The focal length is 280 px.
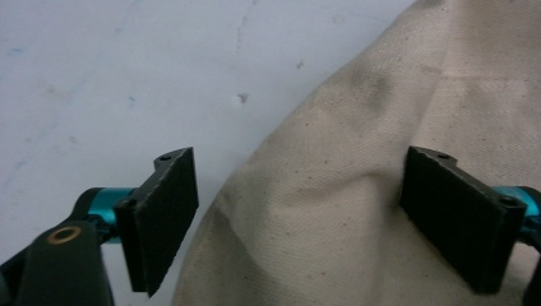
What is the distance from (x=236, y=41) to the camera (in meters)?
0.149

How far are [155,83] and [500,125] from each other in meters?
0.164

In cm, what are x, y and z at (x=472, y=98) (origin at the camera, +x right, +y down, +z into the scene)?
(8.9, -2.4, 12.1)

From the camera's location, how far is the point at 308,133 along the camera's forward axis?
8.9 centimetres

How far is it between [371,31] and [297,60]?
4.0 cm

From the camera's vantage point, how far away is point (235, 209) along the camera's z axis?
0.089 metres

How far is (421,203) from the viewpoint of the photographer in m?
0.085

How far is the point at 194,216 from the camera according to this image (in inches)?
3.82

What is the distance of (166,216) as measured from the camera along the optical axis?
77 millimetres

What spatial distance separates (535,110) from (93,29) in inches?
9.12

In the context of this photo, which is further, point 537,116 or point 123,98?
point 123,98

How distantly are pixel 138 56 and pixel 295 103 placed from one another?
0.094 metres

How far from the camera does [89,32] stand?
0.546ft

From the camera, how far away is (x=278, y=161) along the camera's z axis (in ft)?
0.282

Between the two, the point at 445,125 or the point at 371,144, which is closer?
the point at 371,144

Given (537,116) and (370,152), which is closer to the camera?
(370,152)

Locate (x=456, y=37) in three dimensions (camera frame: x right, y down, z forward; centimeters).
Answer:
(8.7, -5.4, 12.9)

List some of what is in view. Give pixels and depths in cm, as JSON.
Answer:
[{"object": "hat", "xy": [383, 128], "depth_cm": 8.8}]
